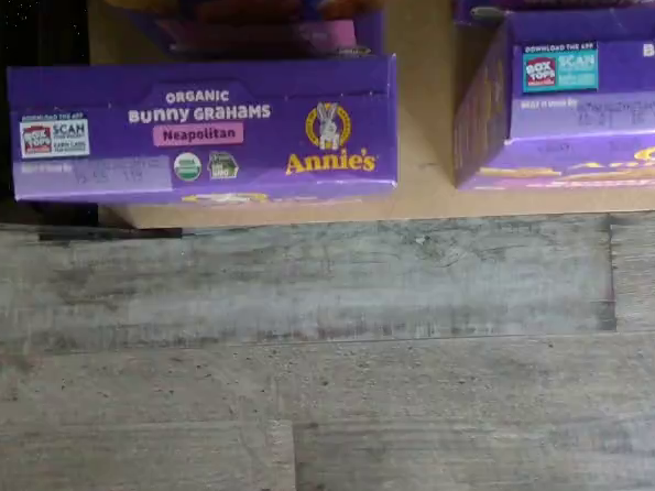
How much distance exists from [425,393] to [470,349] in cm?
4.7

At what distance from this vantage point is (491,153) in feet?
0.876

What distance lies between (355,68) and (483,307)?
0.300 meters

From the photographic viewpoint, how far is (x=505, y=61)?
229 mm

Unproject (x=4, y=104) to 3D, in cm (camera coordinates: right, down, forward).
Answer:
(-18.2, -8.0, 38.4)

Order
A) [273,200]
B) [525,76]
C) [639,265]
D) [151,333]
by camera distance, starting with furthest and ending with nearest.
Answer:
1. [151,333]
2. [639,265]
3. [273,200]
4. [525,76]

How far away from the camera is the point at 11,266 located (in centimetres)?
52.8

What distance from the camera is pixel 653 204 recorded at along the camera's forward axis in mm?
414

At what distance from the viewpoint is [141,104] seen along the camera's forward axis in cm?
23.4

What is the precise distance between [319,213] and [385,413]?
167 mm

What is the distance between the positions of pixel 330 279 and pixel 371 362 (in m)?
0.070

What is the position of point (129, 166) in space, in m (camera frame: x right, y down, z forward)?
(-0.069, -0.027, 0.235)

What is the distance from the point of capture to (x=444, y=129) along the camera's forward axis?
42.2cm

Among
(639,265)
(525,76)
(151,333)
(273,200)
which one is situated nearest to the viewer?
(525,76)

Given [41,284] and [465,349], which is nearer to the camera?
[465,349]

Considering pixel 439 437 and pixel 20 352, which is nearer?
pixel 439 437

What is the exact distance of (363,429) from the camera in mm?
495

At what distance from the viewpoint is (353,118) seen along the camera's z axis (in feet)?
0.748

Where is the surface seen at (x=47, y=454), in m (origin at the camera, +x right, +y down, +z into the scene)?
(-0.216, 0.162, 0.522)

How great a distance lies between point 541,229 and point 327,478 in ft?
0.801

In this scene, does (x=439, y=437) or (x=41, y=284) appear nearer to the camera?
(x=439, y=437)

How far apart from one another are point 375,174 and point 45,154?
116 millimetres

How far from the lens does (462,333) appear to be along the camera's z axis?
489 millimetres
